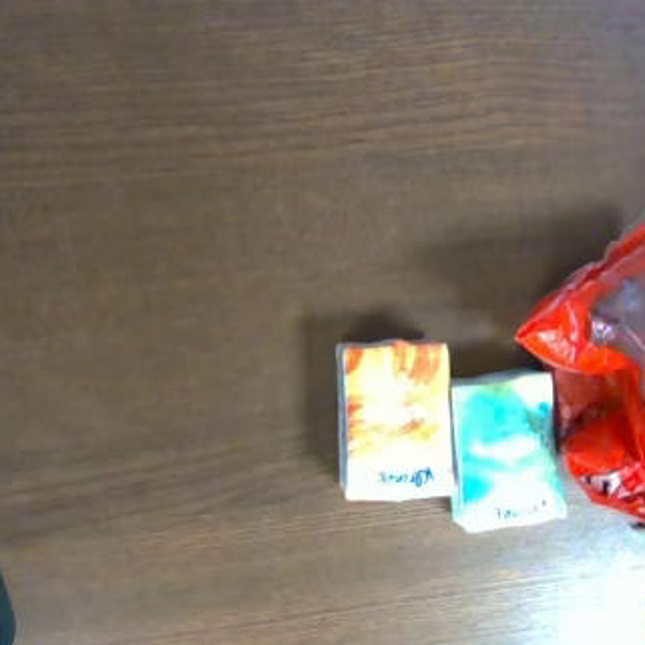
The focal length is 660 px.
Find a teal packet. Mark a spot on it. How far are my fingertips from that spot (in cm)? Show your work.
Where the fingertips would meet: pixel (330, 594), depth ≈ 9.5 cm
Teal packet: pixel (509, 495), depth ≈ 31.7 cm
Ahead = object depth − fingertip depth = 31.7 − 9.5 = 22.2 cm
Right of the fingertips ≈ 8.5 cm
Down from the fingertips ≈ 3.0 cm
Total distance = √(ahead² + right² + down²) = √(22.2² + 8.5² + 3.0²) = 24.0 cm
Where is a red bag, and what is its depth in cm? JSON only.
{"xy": [599, 330], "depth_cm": 32.1}
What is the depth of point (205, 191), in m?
0.327
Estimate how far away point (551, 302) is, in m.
0.326
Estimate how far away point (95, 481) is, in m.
0.328
